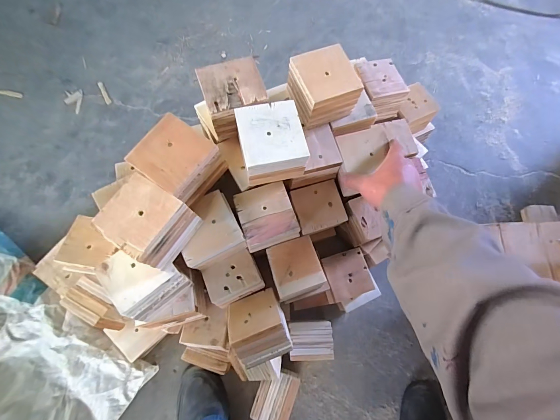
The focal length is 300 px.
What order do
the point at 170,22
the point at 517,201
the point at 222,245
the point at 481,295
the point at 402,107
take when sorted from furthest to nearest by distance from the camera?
the point at 170,22 → the point at 517,201 → the point at 402,107 → the point at 222,245 → the point at 481,295

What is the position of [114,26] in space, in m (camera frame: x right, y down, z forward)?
(-0.562, -0.625, 1.035)

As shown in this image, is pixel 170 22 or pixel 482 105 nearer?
pixel 482 105

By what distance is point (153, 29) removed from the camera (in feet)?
3.391

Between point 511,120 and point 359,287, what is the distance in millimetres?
813

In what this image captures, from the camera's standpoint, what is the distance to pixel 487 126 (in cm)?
90.7

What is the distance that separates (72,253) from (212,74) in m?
0.382

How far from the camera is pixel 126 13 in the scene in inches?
41.52

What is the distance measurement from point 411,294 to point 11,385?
2.712 ft

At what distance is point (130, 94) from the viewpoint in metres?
0.941

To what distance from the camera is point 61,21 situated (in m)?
1.051

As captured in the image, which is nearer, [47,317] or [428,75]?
[47,317]

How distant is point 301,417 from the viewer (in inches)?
25.70

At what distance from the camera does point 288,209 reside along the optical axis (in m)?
0.488

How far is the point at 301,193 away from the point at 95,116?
73.3cm

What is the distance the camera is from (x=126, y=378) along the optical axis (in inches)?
24.76

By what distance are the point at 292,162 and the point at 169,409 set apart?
23.95 inches

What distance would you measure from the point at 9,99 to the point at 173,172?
921 millimetres

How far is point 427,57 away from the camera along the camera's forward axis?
985 mm

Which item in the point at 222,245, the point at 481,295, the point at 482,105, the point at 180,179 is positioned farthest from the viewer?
the point at 482,105

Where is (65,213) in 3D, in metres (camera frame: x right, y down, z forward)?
(-0.574, 0.010, 0.832)

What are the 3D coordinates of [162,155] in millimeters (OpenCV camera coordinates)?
(-159, -75, 414)

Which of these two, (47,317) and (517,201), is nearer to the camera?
(47,317)
